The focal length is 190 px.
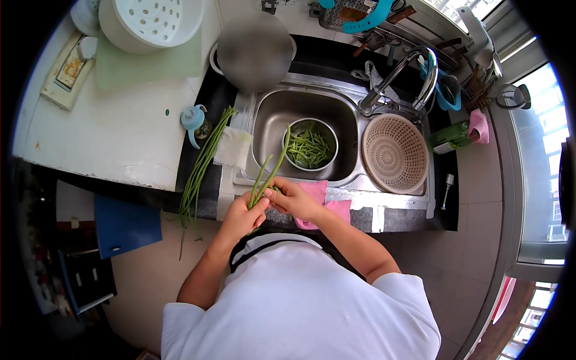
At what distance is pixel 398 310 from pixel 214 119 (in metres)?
0.662

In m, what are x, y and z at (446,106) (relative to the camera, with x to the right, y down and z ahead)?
(0.502, -0.249, 0.406)

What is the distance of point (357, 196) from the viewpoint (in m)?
0.556

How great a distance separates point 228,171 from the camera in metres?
0.517

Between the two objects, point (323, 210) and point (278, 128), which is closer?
point (323, 210)

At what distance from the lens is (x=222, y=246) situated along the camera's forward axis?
0.307 m

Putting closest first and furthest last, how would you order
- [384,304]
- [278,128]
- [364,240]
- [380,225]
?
[384,304]
[364,240]
[380,225]
[278,128]

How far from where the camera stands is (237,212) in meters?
0.327

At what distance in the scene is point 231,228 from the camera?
312 millimetres

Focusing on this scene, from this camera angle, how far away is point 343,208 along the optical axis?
0.540 m

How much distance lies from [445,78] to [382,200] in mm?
495

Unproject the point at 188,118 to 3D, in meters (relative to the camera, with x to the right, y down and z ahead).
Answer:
(-0.278, -0.171, 0.411)

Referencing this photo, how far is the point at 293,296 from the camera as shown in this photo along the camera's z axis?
205 mm

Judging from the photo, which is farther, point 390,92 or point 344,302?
point 390,92

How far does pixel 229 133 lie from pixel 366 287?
519mm

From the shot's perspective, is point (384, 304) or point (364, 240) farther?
point (364, 240)

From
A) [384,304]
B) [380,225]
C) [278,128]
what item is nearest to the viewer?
[384,304]

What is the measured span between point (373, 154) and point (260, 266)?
1.974 feet

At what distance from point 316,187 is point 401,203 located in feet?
1.058

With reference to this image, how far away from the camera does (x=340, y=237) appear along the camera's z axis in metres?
0.355

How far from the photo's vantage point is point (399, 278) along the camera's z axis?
0.260m

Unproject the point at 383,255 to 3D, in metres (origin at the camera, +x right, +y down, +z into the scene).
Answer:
(0.186, 0.149, 0.326)

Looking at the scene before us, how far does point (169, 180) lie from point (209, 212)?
0.155 m
